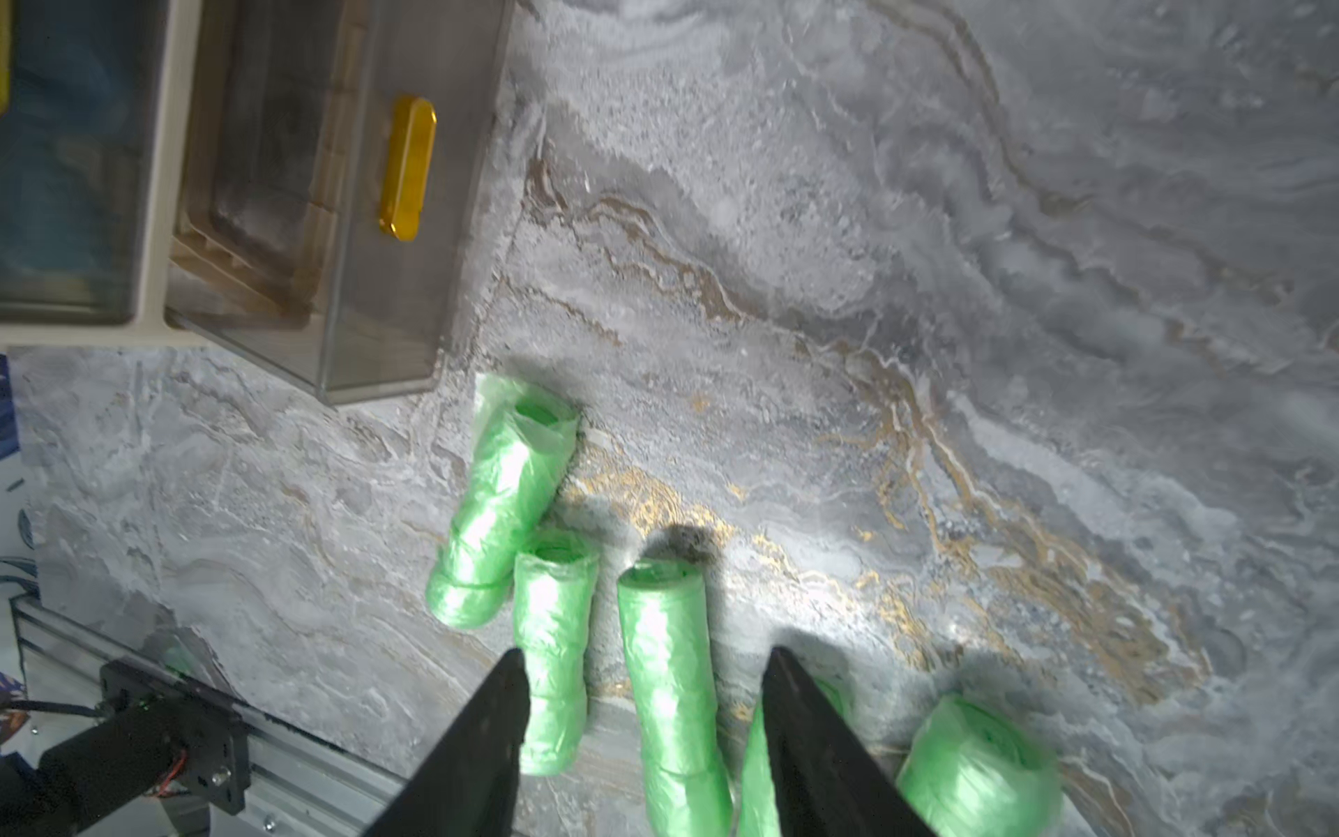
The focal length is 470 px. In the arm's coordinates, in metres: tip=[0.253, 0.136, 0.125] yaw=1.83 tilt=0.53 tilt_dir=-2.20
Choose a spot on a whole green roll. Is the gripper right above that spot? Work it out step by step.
Whole green roll: pixel (555, 562)
Going straight down, the gripper lands at: (745, 520)
Gap right in the picture ≈ -0.078 m
Gap up in the picture ≈ -0.019 m
Picture right, in the arm's axes = (cos(yaw), sin(yaw)) = (cos(1.83), sin(1.83)) = (-0.256, 0.967)
Picture up, in the arm's axes = (-sin(yaw), cos(yaw)) = (-0.967, -0.256)
Move = gap right × picture right + gap up × picture up = -0.078 × (-0.256, 0.967) + (-0.019) × (-0.967, -0.256) = (0.038, -0.071) m
Goal = tip + move = (0.253, 0.136) + (0.038, -0.071) = (0.291, 0.065) m
Distance to move = √(0.038² + (-0.071)²) = 0.081 m
Lined up (within 0.02 m)? 0.081 ≥ 0.02, so no
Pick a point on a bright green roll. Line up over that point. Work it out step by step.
Bright green roll: pixel (978, 780)
Going straight down, the gripper lands at: (745, 520)
Gap right in the picture ≈ 0.080 m
Gap up in the picture ≈ -0.062 m
Picture right, in the arm's axes = (cos(yaw), sin(yaw)) = (cos(1.83), sin(1.83)) = (-0.256, 0.967)
Picture up, in the arm's axes = (-sin(yaw), cos(yaw)) = (-0.967, -0.256)
Move = gap right × picture right + gap up × picture up = 0.080 × (-0.256, 0.967) + (-0.062) × (-0.967, -0.256) = (0.039, 0.093) m
Goal = tip + move = (0.253, 0.136) + (0.039, 0.093) = (0.292, 0.229) m
Distance to move = √(0.039² + 0.093²) = 0.101 m
Lined up before the move (within 0.02 m)? 0.101 ≥ 0.02, so no
